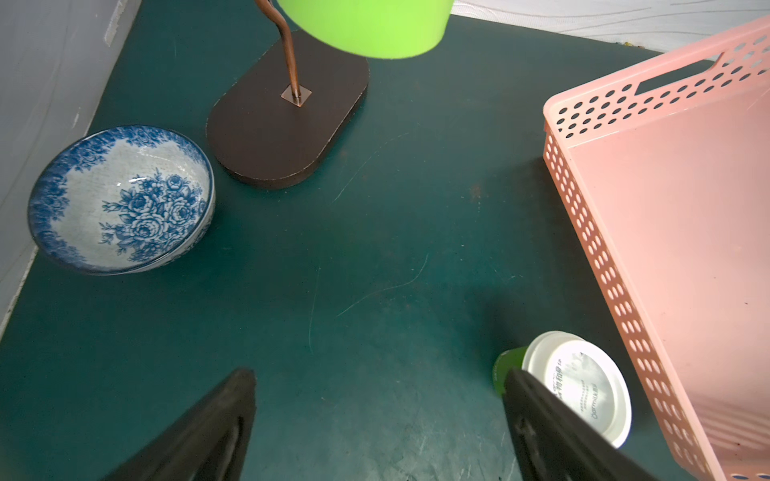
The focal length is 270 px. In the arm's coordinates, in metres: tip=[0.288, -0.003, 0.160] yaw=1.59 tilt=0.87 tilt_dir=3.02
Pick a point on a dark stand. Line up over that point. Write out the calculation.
Dark stand: at (274, 126)
Spot straight below the gripper: (353, 366)
Gap right in the image ≈ -0.092 m
Gap up in the image ≈ 0.214 m
Image right, in the arm's axes = (cos(yaw), sin(yaw)) = (cos(1.59), sin(1.59)) = (-0.019, 1.000)
Image up, in the arm's axes = (-sin(yaw), cos(yaw)) = (-1.000, -0.019)
Move = gap right * image right + gap up * image up = -0.092 * (-0.019, 1.000) + 0.214 * (-1.000, -0.019) = (-0.212, -0.096) m
Target = tip + move = (0.288, -0.003) + (-0.212, -0.096) = (0.076, -0.099) m
Length of the move = sqrt((-0.212)^2 + (-0.096)^2) = 0.233 m
Lined up before the move (within 0.02 m)? 0.233 >= 0.02, so no
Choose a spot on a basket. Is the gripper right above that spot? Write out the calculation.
Basket: at (656, 159)
Spot straight below the gripper: (353, 366)
Gap right in the image ≈ 0.332 m
Gap up in the image ≈ 0.200 m
Image right, in the arm's axes = (cos(yaw), sin(yaw)) = (cos(1.59), sin(1.59)) = (-0.019, 1.000)
Image up, in the arm's axes = (-sin(yaw), cos(yaw)) = (-1.000, -0.019)
Move = gap right * image right + gap up * image up = 0.332 * (-0.019, 1.000) + 0.200 * (-1.000, -0.019) = (-0.206, 0.328) m
Target = tip + move = (0.288, -0.003) + (-0.206, 0.328) = (0.082, 0.325) m
Length of the move = sqrt((-0.206)^2 + 0.328^2) = 0.387 m
Lined up (within 0.02 m)? 0.387 >= 0.02, so no
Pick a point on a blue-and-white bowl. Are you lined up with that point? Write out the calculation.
Blue-and-white bowl: at (121, 207)
Spot straight below the gripper: (353, 366)
Gap right in the image ≈ -0.206 m
Gap up in the image ≈ 0.119 m
Image right, in the arm's axes = (cos(yaw), sin(yaw)) = (cos(1.59), sin(1.59)) = (-0.019, 1.000)
Image up, in the arm's axes = (-sin(yaw), cos(yaw)) = (-1.000, -0.019)
Move = gap right * image right + gap up * image up = -0.206 * (-0.019, 1.000) + 0.119 * (-1.000, -0.019) = (-0.115, -0.208) m
Target = tip + move = (0.288, -0.003) + (-0.115, -0.208) = (0.173, -0.211) m
Length of the move = sqrt((-0.115)^2 + (-0.208)^2) = 0.238 m
Lined up (within 0.02 m)? 0.238 >= 0.02, so no
